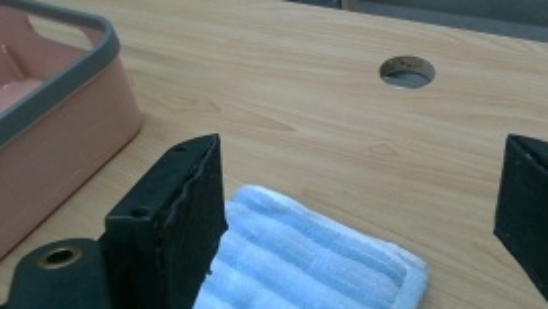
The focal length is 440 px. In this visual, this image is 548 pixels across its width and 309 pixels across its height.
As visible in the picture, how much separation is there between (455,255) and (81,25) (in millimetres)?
316

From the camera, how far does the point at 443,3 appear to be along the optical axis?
1.509 m

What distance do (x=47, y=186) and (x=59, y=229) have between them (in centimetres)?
3.0

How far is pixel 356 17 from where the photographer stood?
0.453 meters

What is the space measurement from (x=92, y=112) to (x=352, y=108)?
0.195 metres

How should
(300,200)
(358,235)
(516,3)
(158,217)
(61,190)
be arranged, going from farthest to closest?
1. (516,3)
2. (61,190)
3. (300,200)
4. (358,235)
5. (158,217)

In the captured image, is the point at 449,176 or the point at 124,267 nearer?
the point at 124,267

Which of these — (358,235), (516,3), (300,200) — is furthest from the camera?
(516,3)

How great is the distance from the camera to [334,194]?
29.9cm

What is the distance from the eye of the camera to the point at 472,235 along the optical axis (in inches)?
10.24

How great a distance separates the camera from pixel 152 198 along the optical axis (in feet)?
0.246

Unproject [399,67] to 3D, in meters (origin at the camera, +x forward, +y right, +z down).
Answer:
(0.383, 0.113, -0.078)

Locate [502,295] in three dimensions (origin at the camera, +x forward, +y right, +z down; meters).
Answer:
(0.232, 0.126, 0.078)

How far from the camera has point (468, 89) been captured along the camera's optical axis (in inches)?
13.77

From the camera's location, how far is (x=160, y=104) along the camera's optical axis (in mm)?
398

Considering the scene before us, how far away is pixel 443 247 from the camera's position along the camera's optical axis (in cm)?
25.8

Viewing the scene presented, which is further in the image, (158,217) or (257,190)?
(257,190)

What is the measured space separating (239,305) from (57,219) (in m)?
0.162

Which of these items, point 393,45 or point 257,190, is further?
point 393,45

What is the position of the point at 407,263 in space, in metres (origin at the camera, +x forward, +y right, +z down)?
(0.234, 0.073, 0.059)

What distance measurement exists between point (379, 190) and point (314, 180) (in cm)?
4.6

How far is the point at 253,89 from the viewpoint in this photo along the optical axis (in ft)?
1.286

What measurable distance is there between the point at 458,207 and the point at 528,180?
0.206m
